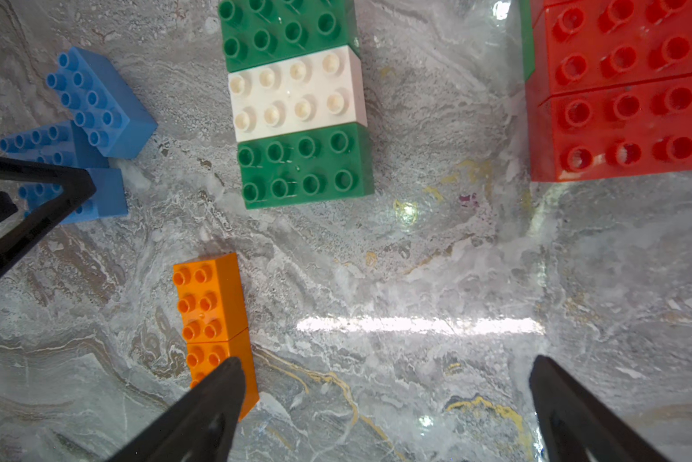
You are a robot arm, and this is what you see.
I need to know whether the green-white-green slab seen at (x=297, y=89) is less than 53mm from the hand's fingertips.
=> no
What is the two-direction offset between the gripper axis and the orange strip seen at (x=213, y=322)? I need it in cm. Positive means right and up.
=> (-10.6, -5.3)
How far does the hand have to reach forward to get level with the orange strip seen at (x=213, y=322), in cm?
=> 7.0
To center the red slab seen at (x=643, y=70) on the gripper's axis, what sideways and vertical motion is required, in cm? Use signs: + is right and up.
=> (9.5, 8.0)
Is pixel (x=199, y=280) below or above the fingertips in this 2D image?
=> above
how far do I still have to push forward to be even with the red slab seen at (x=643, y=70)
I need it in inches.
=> 2.3
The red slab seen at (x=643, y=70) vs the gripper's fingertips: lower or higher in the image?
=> higher
